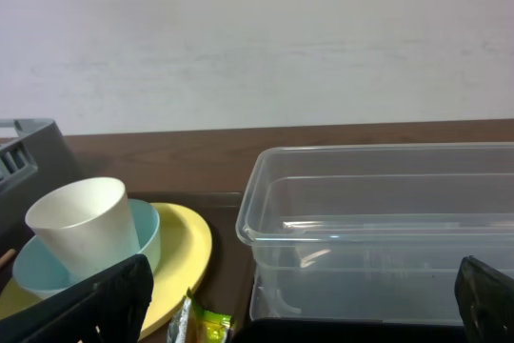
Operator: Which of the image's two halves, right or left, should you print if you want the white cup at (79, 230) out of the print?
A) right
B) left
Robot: A
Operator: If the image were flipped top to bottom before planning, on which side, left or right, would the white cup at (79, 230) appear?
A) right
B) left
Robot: B
